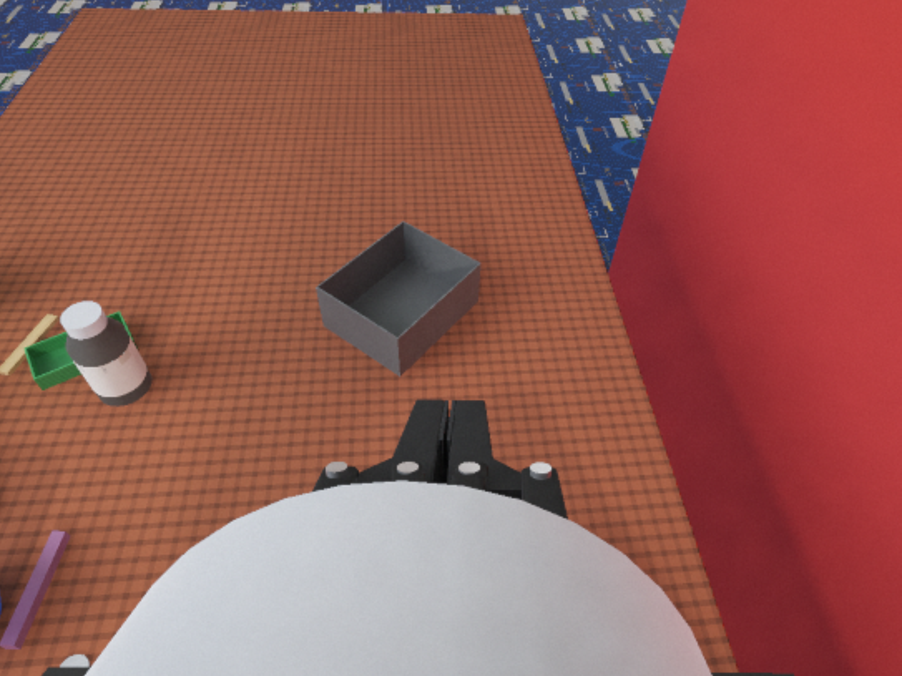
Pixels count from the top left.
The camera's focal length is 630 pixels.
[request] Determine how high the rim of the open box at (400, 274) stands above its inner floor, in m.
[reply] 0.055
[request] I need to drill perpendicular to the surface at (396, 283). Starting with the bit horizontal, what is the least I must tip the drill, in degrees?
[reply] 90
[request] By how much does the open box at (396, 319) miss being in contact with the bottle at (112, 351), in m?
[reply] 0.164
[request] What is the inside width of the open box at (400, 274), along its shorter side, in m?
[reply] 0.100
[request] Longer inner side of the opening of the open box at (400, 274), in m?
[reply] 0.124
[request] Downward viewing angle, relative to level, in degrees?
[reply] 50
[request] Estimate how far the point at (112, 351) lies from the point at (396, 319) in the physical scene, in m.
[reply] 0.255
